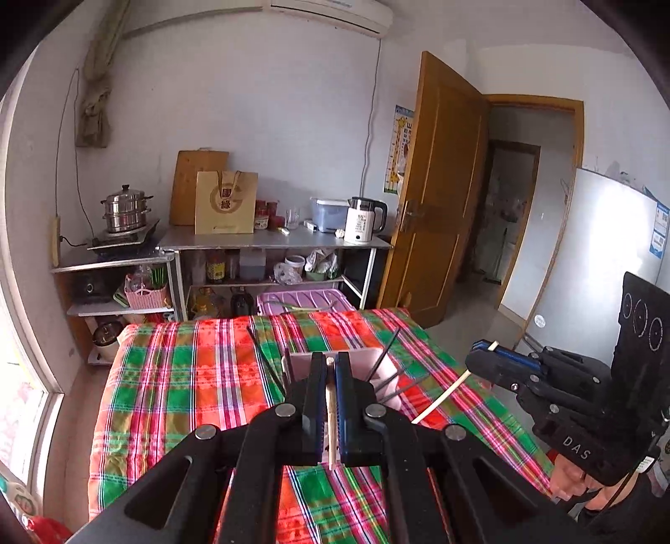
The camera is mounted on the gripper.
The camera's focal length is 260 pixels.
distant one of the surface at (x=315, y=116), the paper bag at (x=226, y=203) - The surface at (x=315, y=116).
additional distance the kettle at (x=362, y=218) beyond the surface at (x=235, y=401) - 0.87 m.
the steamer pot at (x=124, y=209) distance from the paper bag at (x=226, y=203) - 0.54 m.
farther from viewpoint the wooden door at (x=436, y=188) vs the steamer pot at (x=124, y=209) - The wooden door.
